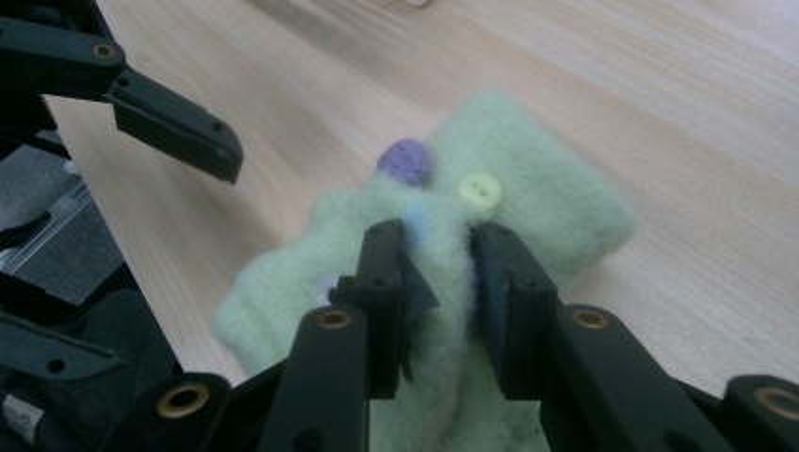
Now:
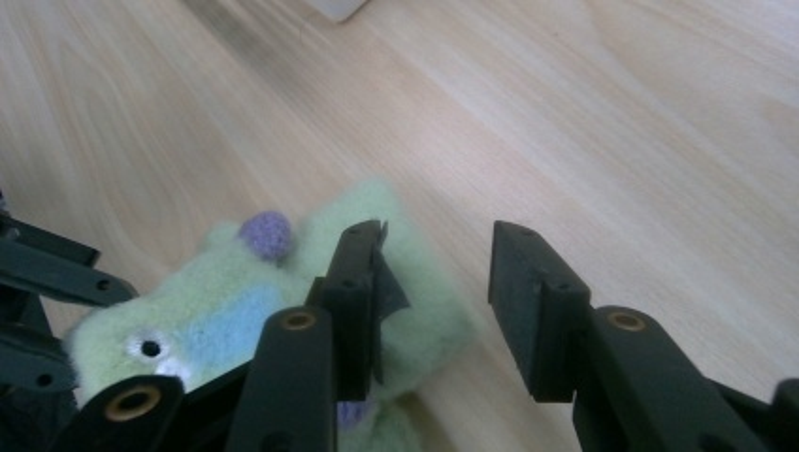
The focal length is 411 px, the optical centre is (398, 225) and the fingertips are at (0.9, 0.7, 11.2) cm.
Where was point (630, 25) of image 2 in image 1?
out of view
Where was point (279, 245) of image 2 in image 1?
[422, 168]
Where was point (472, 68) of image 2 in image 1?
[562, 32]
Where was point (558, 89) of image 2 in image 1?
[654, 40]
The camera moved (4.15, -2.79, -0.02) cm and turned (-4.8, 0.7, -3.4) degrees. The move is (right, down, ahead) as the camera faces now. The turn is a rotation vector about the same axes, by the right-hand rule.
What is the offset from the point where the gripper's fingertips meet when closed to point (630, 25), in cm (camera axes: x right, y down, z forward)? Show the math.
In image 1: out of view, so can't triangulate
Depth by eye ≈ 15.3 cm
Right of the camera = (x − centre x) × depth / focal length = (630 − 398) × 15.3 / 411 = 8.6 cm
Down from the camera = (y − centre y) × depth / focal length = (25 − 225) × 15.3 / 411 = -7.4 cm
Offset = (right, down, depth) − fingertips = (8.6, -7.4, 15.3) − (0.9, 0.7, 11.2) = (7.7, -8.1, 4.1) cm
Between the fingers? no
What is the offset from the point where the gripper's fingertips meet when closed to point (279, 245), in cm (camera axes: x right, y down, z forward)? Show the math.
In image 1: (422, 168)
Lens distortion: small
With the camera's turn undone = (422, 168) rotated by (4.8, -0.7, 3.4) degrees = (422, 134)
Shift in x = 422 − 279 = 143 px
Pixels from centre = 422 − 398 = 24 px
Depth = (focal length × move right − pixels from centre × move ahead) / shift = (411 × 4.15 − 24 × (-0.02)) / 143 = (1705.65 − (-0.48)) / 143 = 1706.13 / 143 = 11.9 cm
Right of the camera = (x − centre x) × depth / focal length = (279 − 398) × 11.9 / 411 = -3.4 cm
Down from the camera = (y − centre y) × depth / focal length = (245 − 225) × 11.9 / 411 = 0.6 cm
Offset = (right, down, depth) − fingertips = (-3.4, 0.6, 11.9) − (0.9, 0.7, 11.2) = (-4.3, -0.1, 0.7) cm
Between the fingers? maybe
